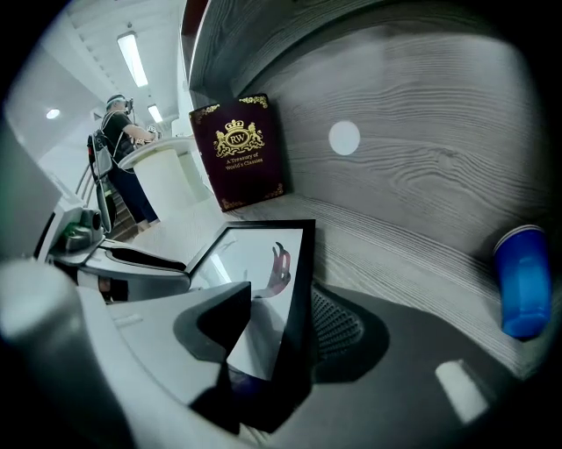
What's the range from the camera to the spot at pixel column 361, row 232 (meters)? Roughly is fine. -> 0.16 meters
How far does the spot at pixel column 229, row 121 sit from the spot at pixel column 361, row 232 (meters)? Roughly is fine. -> 0.29 meters
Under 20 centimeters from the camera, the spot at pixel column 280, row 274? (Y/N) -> Y
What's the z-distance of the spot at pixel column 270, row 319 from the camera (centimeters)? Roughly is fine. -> 9 centimeters
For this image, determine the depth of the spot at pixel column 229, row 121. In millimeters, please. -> 207 millimeters
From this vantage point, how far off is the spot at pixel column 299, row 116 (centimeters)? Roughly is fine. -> 19 centimeters
